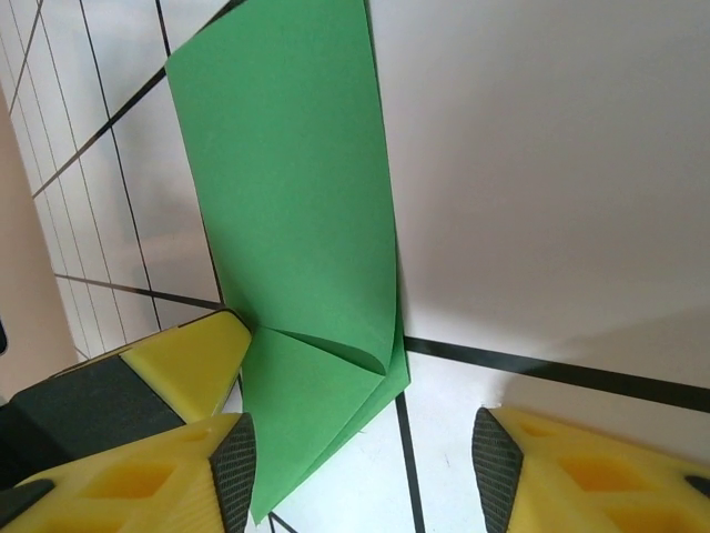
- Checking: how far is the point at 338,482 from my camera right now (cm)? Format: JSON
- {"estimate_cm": 15.2}
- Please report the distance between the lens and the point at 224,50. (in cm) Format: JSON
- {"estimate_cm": 13.7}
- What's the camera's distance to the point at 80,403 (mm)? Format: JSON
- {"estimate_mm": 131}
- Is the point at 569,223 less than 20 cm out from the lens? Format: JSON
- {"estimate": true}
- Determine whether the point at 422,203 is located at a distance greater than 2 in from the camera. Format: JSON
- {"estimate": true}
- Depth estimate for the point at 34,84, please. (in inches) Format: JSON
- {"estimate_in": 15.0}
